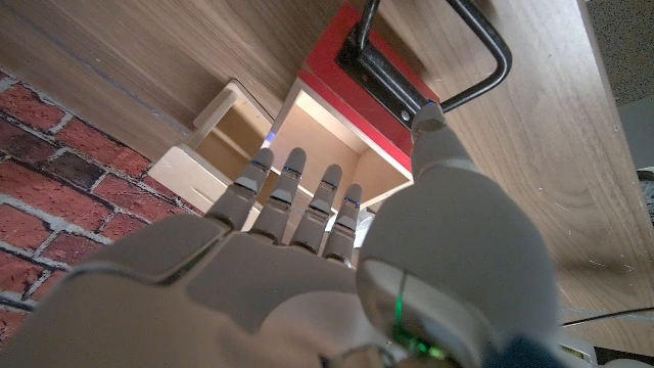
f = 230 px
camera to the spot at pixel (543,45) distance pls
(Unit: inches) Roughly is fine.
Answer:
Roughly 6 in
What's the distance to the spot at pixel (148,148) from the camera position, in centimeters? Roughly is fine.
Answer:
Roughly 53 cm
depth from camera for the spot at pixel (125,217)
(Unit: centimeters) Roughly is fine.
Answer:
Roughly 55 cm
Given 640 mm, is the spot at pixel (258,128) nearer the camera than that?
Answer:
Yes
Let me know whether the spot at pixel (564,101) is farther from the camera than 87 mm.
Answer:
Yes
